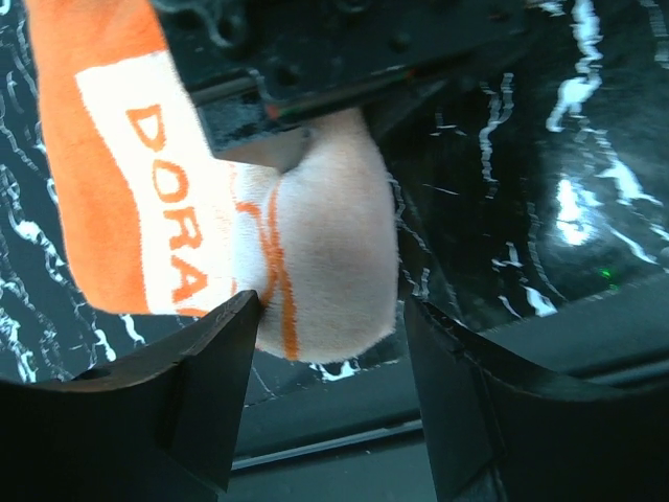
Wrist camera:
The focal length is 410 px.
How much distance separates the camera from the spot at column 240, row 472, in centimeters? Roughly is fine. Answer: 26 cm.
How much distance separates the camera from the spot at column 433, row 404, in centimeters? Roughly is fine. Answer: 11 cm.
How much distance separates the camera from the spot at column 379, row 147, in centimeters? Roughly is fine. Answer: 19 cm.
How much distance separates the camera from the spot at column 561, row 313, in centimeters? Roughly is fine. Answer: 17 cm.
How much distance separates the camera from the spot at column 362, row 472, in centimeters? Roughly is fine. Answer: 22 cm.
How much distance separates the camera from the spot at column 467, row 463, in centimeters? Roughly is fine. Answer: 9 cm.
